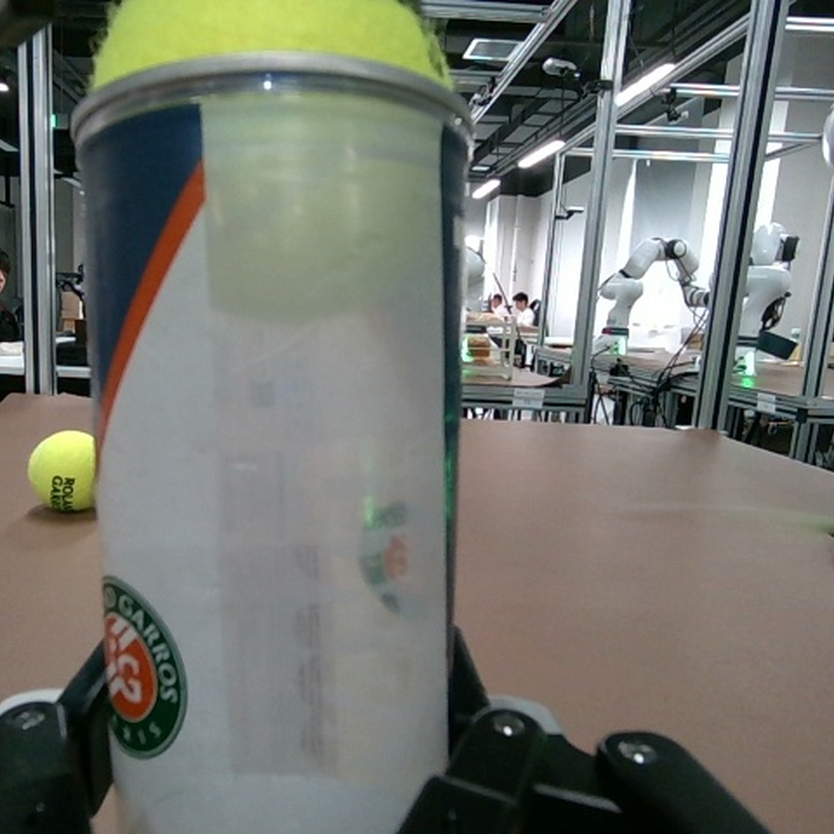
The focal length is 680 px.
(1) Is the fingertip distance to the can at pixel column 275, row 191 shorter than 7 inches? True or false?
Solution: True
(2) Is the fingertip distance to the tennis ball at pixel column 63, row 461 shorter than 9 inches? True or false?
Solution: False
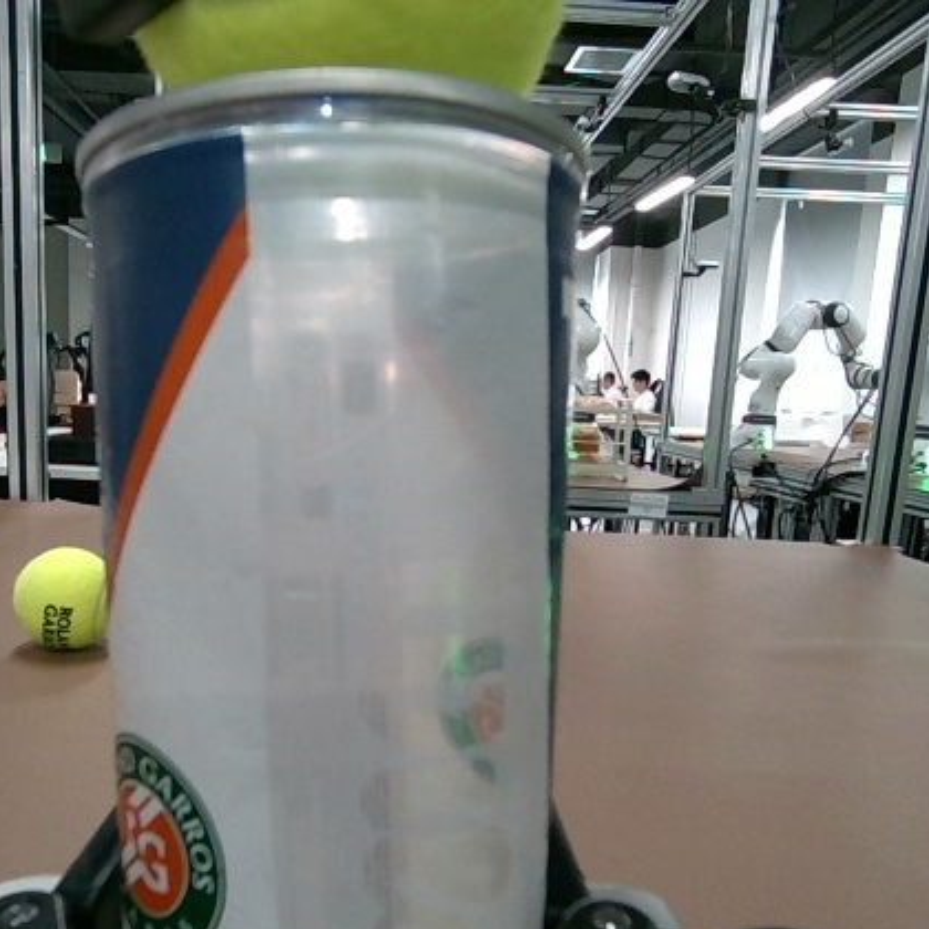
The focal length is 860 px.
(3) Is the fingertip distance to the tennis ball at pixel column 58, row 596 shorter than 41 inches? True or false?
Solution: True
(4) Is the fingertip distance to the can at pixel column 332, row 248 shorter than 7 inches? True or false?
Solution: True
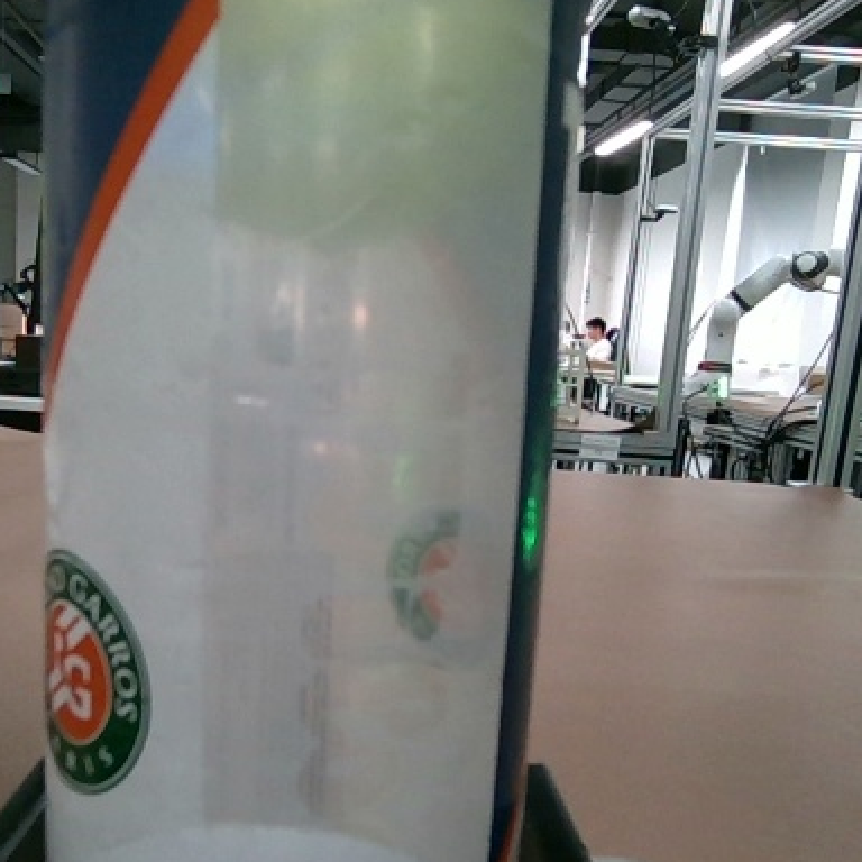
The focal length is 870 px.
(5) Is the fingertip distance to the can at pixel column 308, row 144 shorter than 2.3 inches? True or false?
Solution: False
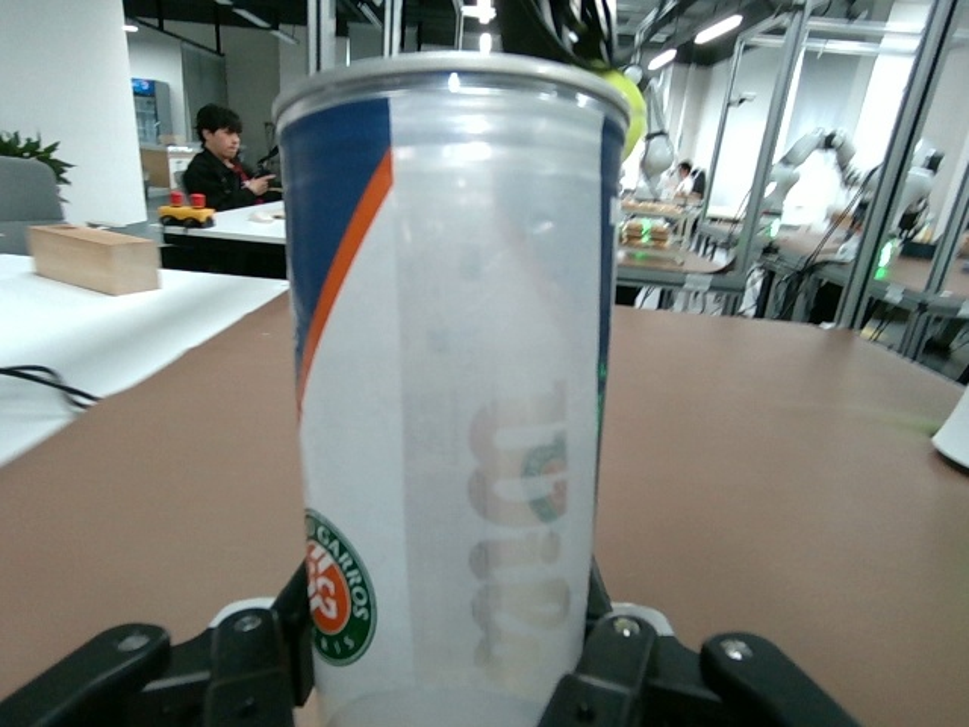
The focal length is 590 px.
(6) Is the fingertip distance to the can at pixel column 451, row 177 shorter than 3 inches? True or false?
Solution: False
